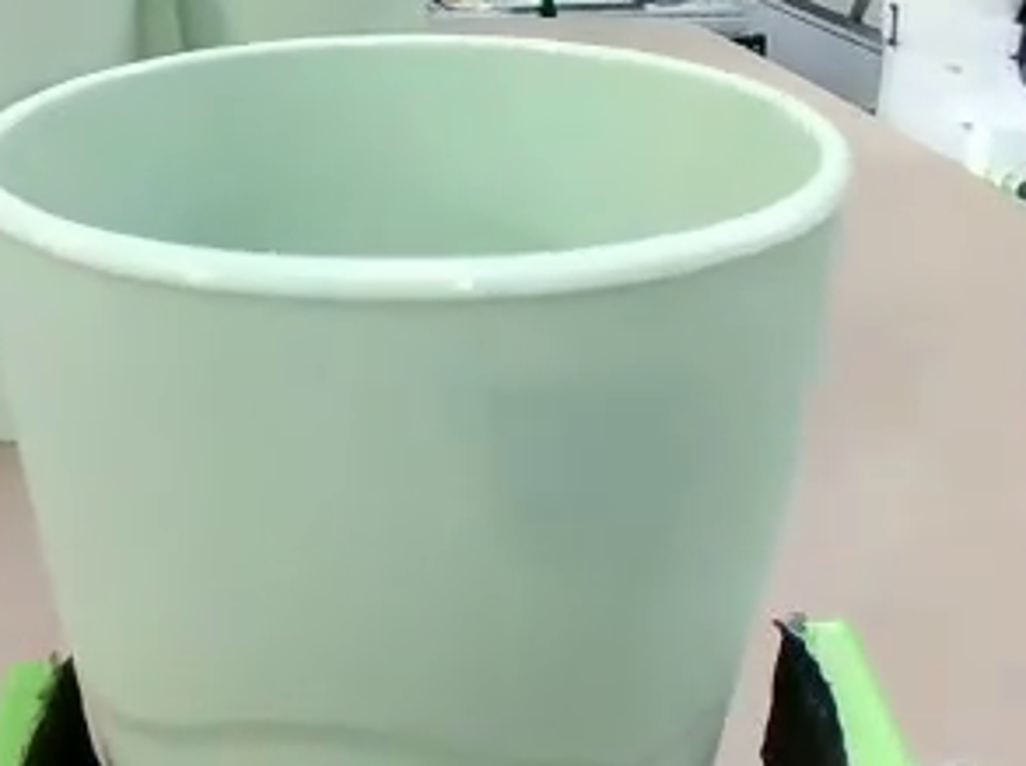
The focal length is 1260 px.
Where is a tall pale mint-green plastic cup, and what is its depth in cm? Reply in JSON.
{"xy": [414, 435], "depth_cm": 9.1}
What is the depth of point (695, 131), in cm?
13.5
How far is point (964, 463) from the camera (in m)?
0.370
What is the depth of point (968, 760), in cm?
24.8
